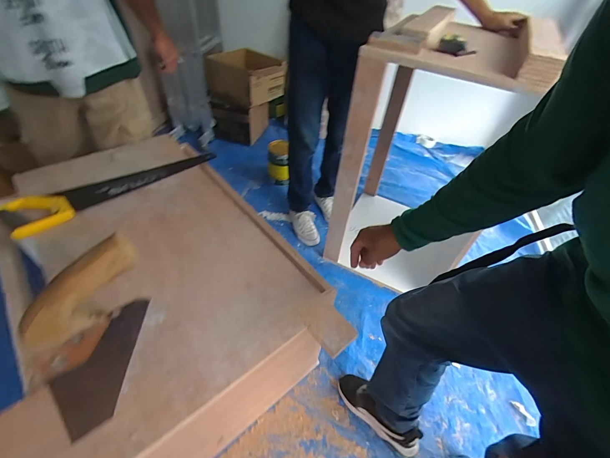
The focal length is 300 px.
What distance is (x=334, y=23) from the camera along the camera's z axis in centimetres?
91.5

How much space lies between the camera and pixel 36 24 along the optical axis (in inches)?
26.36

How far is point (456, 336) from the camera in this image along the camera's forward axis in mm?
536

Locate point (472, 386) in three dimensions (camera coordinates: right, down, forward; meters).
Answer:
(0.605, 0.568, 1.072)

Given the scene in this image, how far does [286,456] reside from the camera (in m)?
0.888

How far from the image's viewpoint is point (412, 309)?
0.619 meters

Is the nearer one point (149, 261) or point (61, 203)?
point (149, 261)

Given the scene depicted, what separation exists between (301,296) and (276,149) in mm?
1202

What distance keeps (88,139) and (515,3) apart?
186.7 cm

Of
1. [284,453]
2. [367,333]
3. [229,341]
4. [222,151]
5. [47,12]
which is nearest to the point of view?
[229,341]

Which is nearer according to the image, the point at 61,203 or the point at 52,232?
the point at 52,232

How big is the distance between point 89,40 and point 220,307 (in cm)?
73.9

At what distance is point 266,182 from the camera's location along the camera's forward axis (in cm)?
177.4

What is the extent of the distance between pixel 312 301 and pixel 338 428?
1.867 feet

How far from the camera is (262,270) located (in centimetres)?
69.8

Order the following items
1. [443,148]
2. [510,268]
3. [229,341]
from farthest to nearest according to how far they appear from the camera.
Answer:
[443,148] > [229,341] > [510,268]

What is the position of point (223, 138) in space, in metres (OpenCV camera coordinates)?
(-0.565, -0.629, 2.061)

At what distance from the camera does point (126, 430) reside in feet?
1.535

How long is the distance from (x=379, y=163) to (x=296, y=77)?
714 mm

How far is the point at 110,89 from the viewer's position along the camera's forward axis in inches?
32.65

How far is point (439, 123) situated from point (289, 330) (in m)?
1.904

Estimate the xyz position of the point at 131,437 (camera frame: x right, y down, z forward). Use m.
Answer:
(-0.271, 0.325, 0.462)

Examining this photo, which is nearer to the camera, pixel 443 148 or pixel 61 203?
pixel 61 203
